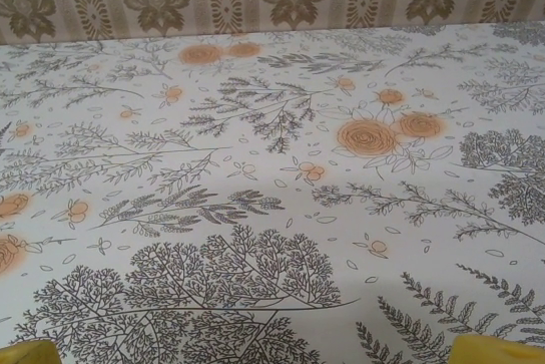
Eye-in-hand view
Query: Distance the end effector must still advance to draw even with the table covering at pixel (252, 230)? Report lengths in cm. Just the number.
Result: 12.4
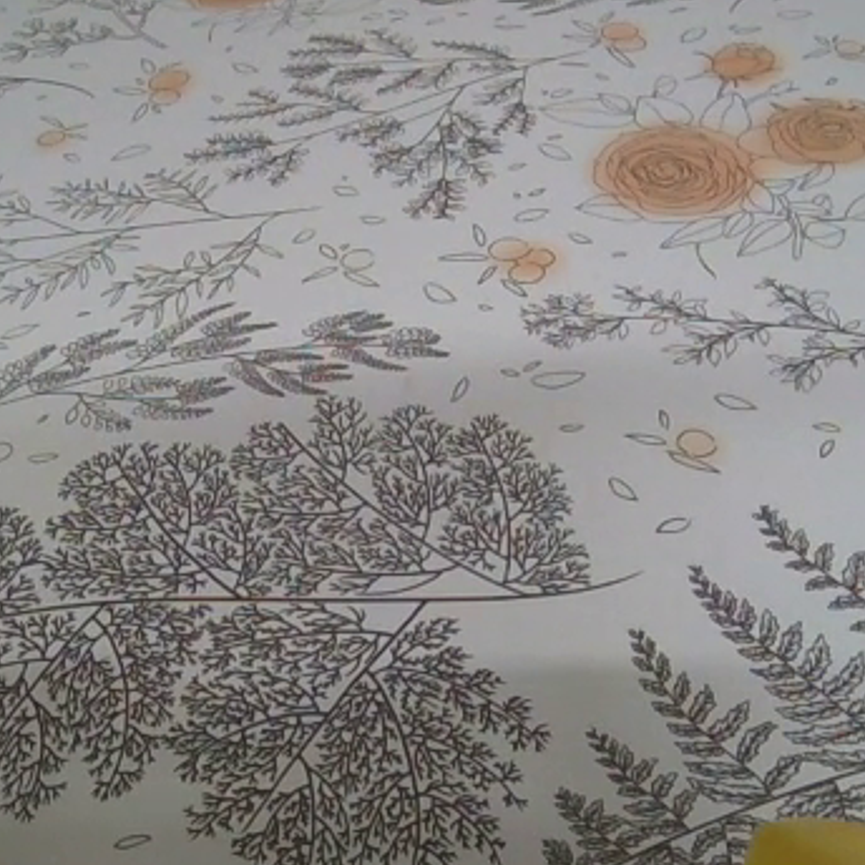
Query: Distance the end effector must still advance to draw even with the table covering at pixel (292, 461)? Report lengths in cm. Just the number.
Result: 12.0
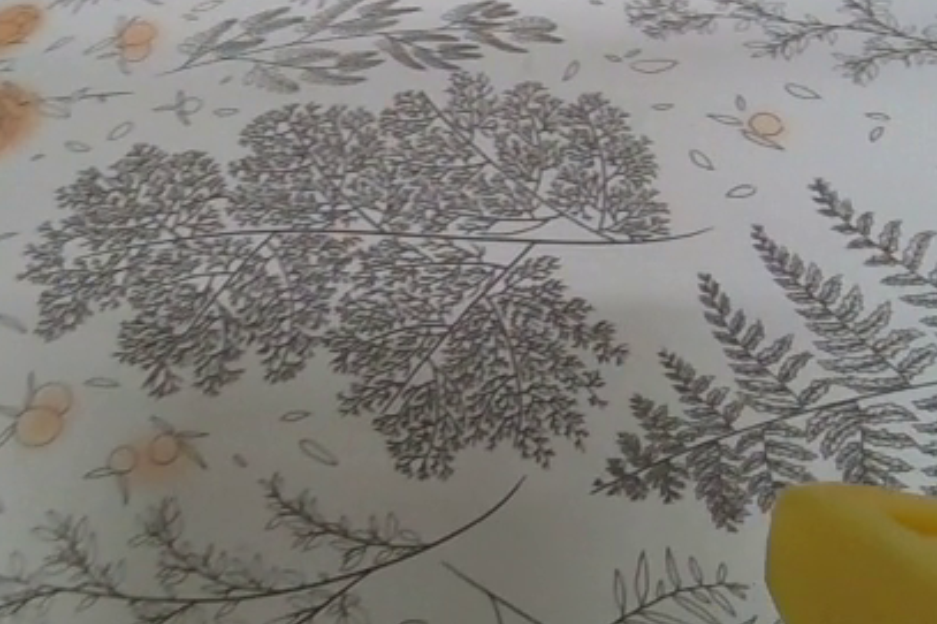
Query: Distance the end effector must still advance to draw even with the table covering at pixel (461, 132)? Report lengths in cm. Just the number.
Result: 14.3
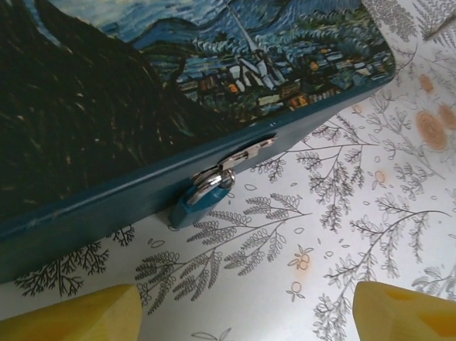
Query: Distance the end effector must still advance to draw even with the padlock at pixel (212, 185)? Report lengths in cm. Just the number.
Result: 2.7
